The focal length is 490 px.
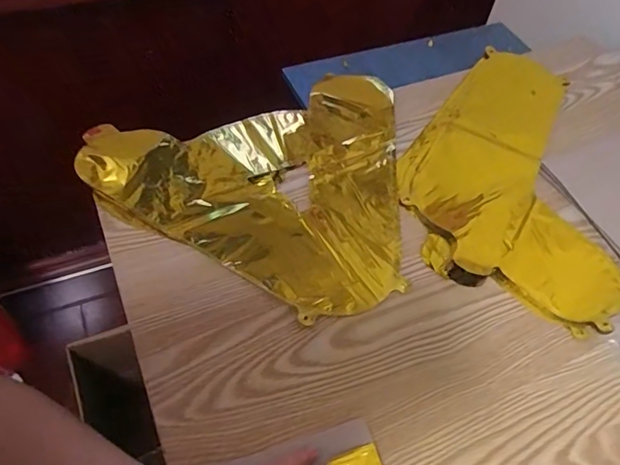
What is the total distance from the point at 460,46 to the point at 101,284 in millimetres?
1102

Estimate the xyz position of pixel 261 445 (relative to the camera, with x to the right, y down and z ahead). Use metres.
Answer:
(-0.039, 0.171, 0.393)

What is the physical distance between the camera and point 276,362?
1.427ft

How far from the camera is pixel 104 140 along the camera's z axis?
1.924 feet

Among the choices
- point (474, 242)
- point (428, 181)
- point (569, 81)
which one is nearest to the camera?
point (474, 242)

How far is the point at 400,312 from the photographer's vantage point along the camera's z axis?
471mm

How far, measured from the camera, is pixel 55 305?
1.344 m

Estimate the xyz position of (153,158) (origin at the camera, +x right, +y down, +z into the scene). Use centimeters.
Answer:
(-18.1, -8.5, 56.5)

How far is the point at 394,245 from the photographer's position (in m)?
0.520

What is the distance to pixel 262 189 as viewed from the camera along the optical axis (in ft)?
1.778

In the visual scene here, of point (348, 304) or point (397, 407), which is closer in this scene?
point (397, 407)

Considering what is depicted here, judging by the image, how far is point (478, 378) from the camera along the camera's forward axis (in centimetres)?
43.9

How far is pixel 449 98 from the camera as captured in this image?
0.665 m

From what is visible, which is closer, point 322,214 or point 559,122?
point 322,214

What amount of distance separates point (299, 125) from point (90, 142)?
252 mm

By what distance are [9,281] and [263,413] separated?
4.126 feet

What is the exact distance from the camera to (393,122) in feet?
2.078

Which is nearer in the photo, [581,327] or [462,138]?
[581,327]

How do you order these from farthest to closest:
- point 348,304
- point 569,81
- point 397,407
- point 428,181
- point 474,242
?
point 569,81 > point 428,181 > point 474,242 > point 348,304 > point 397,407

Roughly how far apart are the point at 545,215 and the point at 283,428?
0.371 metres

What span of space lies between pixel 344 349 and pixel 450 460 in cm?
12.4

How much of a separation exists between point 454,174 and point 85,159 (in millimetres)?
425

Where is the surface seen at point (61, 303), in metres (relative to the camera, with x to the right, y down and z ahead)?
(-0.681, 0.194, 1.341)
